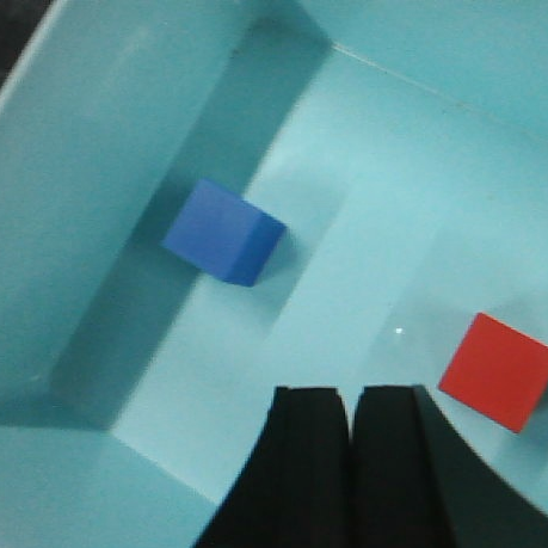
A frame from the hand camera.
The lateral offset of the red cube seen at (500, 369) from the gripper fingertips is 0.060 m right.
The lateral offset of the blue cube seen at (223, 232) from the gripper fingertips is 0.056 m left.
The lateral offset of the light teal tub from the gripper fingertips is 0.067 m right.
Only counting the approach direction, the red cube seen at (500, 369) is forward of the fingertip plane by 0.096 m.
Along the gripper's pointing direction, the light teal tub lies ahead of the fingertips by 0.179 m.
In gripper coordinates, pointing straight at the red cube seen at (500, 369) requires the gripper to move down.
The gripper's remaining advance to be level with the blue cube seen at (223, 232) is 0.159 m.
